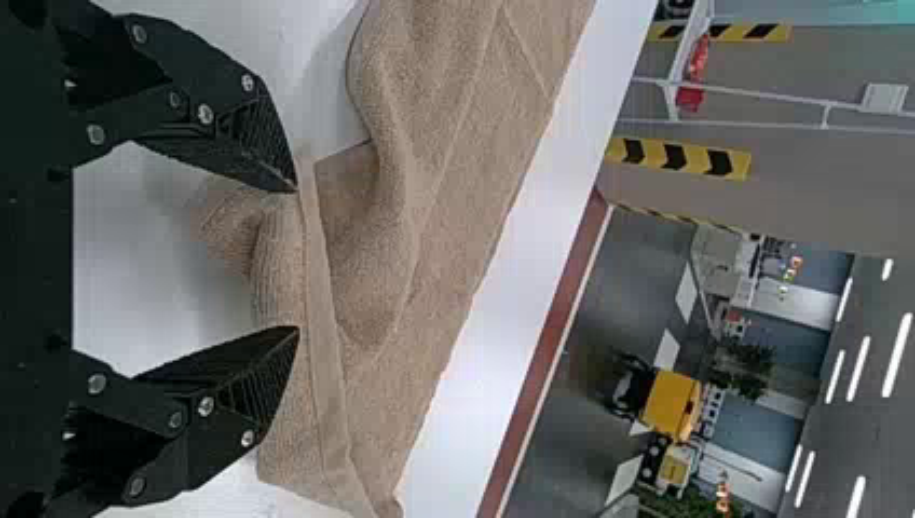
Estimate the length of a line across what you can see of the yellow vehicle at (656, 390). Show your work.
Physical size: about 50.0 cm
Edges: (643, 422), (665, 372)
Size in pixels = sqrt((665 - 643)^2 + (422 - 372)^2) = 55 px
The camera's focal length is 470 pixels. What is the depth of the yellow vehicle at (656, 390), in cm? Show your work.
Depth = focal length * physical size / size in pixels = 470 * 50.0 / 55 = 427.3 cm
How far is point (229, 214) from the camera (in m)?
0.222
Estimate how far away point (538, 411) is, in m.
3.053
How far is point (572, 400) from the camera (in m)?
3.661
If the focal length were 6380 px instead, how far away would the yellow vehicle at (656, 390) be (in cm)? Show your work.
Depth = focal length * physical size / size in pixels = 6380 * 50.0 / 55 = 5800.0 cm
